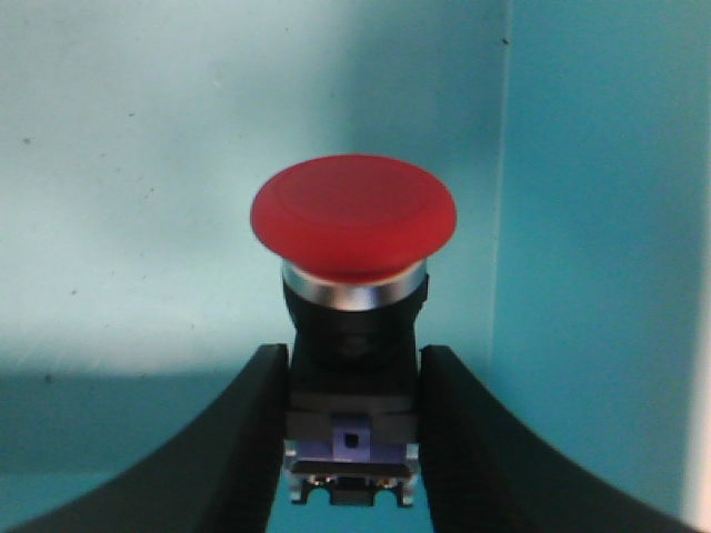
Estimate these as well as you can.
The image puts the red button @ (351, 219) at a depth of 104 mm.
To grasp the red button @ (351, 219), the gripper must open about 41 mm.
